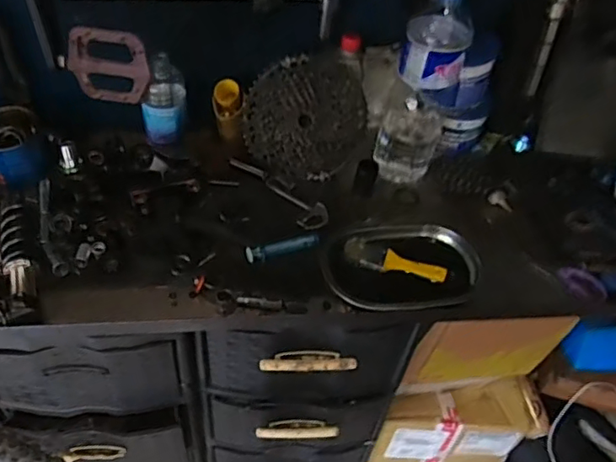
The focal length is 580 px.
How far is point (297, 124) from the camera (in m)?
0.913
